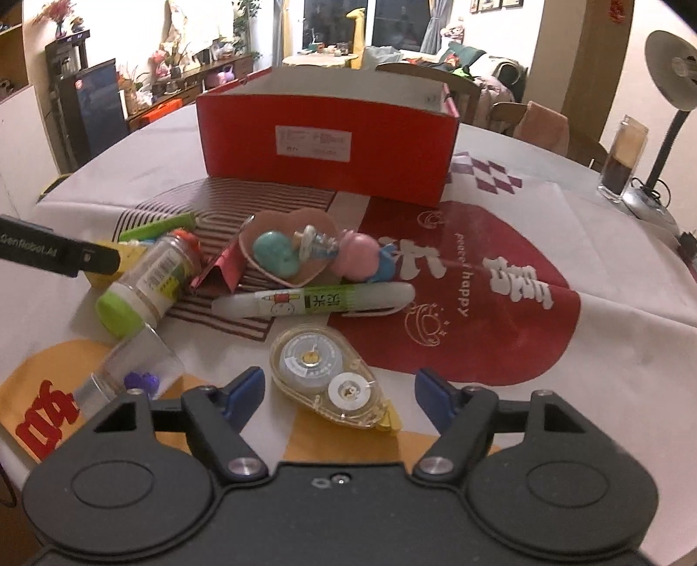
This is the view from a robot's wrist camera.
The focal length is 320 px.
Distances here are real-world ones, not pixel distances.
Euclidean the spot at pixel (553,132)–the spot at pixel (367,22) = 431 centimetres
the spot at pixel (508,319) depth value = 23 centimetres
the spot at pixel (239,69) depth estimate = 332 centimetres
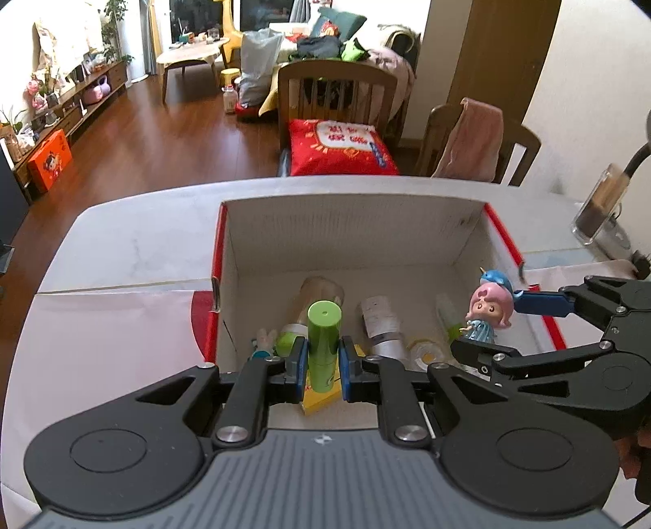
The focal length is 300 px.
Euclidean the spot at pixel (197,63)–the spot at pixel (418,102) = 218 centimetres
the spot at pixel (418,102) depth value = 181 centimetres
the spot at pixel (422,208) depth estimate = 30 centimetres
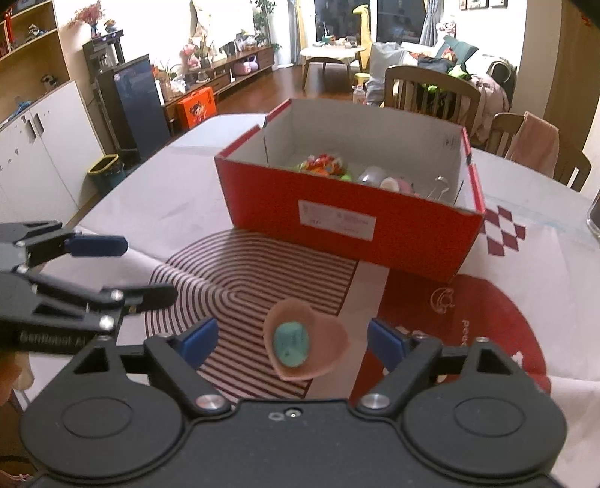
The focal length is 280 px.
Euclidean the spot at pixel (110,86)–the spot at pixel (154,241) = 216 centimetres
the spot at pixel (154,241) depth value = 37 centimetres
the spot at pixel (188,156) depth estimate = 53 centimetres
